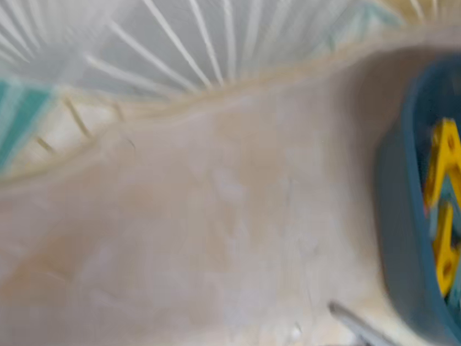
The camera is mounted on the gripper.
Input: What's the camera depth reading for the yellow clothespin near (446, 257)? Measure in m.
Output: 0.231 metres
